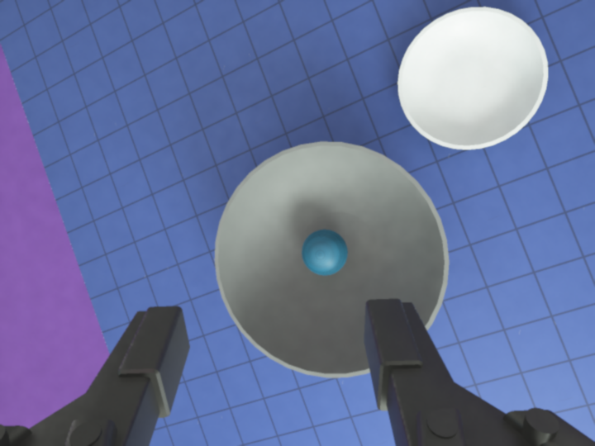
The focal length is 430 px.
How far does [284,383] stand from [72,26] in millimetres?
429

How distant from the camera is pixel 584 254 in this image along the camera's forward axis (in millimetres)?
340

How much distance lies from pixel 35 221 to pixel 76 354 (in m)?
0.478

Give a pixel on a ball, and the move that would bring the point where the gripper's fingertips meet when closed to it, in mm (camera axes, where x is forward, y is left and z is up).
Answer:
[324, 252], offset (250, -27, -1)

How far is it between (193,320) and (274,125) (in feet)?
0.688

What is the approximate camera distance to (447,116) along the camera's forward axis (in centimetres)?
35.7

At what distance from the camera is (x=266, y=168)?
1.098 ft

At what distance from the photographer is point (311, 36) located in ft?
1.269

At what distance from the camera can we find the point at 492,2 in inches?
13.72

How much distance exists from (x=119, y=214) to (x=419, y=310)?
31.3 centimetres

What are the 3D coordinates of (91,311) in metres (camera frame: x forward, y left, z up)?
(1.430, 0.693, -0.299)

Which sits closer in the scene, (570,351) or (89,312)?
(570,351)

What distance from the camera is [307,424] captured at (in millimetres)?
405

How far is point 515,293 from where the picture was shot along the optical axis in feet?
1.162

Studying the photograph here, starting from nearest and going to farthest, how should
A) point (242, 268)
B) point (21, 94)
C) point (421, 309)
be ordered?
1. point (421, 309)
2. point (242, 268)
3. point (21, 94)

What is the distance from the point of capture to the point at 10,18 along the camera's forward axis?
0.469 m

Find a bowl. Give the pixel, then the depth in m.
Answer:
(375, 267), 0.378 m

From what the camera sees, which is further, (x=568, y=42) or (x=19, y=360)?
(x=19, y=360)

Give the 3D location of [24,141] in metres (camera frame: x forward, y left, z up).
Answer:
(1.467, 0.942, 0.281)
